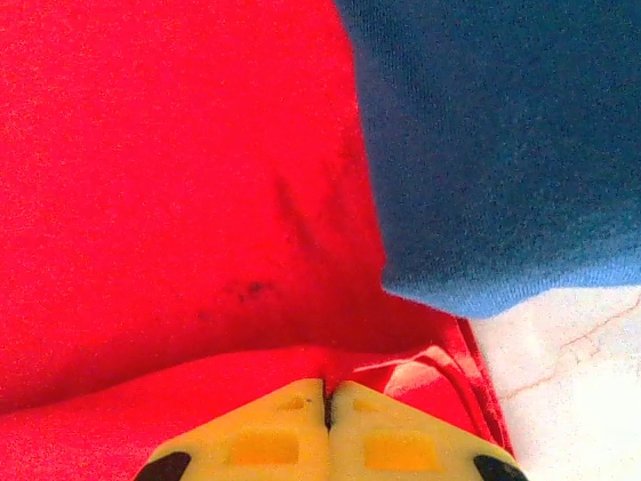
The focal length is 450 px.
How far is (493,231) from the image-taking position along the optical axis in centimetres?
9.4

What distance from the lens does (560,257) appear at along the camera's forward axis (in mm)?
92

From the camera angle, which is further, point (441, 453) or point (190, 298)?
point (190, 298)

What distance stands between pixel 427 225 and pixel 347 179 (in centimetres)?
5.2

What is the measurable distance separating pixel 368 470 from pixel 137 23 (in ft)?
0.511

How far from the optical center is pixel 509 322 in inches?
5.60

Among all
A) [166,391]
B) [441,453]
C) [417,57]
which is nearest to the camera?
[441,453]

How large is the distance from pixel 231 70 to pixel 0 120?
9.5 centimetres

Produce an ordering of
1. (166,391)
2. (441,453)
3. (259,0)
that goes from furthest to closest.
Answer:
(166,391) > (259,0) > (441,453)

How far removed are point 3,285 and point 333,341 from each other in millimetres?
136

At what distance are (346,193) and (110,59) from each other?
3.79 inches

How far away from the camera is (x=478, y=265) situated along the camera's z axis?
0.322 feet

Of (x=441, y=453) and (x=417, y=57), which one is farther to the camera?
(x=417, y=57)

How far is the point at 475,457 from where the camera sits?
62 mm

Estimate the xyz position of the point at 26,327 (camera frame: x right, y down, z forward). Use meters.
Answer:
(-0.120, 0.035, 0.182)

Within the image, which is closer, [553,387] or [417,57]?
[417,57]

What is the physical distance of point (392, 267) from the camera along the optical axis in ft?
0.346

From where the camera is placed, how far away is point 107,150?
0.544 feet

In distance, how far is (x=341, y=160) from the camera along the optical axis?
0.147 m

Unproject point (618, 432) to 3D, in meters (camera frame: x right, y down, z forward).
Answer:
(0.095, 0.061, 0.140)

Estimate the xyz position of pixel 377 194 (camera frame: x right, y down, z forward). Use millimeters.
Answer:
(14, -11, 110)

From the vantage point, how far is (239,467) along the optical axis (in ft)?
0.198

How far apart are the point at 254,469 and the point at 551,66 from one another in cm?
8.2
